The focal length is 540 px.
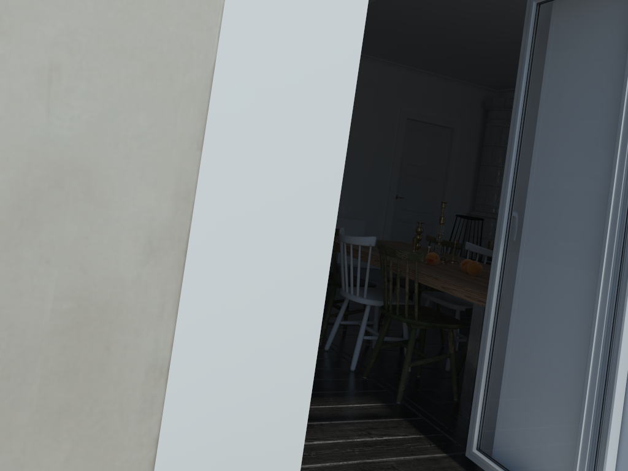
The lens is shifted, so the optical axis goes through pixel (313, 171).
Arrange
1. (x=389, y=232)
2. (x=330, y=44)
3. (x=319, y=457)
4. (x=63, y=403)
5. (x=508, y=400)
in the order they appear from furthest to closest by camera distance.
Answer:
(x=508, y=400), (x=389, y=232), (x=319, y=457), (x=330, y=44), (x=63, y=403)

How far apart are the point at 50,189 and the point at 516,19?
18.2 feet

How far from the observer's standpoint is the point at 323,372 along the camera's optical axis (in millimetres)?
3229

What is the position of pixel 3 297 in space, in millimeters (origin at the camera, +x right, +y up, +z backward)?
(-488, -198, -850)

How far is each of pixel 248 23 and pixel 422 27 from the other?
5.53 meters

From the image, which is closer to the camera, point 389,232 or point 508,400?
point 389,232

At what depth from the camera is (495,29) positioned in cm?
595

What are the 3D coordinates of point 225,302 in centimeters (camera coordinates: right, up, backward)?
(-18, -27, -109)

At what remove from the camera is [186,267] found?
1.06m

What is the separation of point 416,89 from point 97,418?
7919 millimetres

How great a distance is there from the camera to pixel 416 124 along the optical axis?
27.8 feet

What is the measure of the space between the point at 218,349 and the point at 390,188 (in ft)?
23.8

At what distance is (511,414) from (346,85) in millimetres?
15120

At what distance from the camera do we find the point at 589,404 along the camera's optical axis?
1.82 meters

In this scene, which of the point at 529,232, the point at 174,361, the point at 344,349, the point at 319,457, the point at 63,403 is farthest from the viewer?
the point at 529,232

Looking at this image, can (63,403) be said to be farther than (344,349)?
No

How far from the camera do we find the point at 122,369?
36.5 inches

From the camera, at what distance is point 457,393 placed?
10.1 ft

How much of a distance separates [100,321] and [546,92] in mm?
16614

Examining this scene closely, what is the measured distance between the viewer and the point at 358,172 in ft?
26.3

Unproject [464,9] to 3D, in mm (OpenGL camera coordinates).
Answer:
(1533, 1646, -5499)

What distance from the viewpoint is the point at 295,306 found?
115cm

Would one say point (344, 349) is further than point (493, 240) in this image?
No
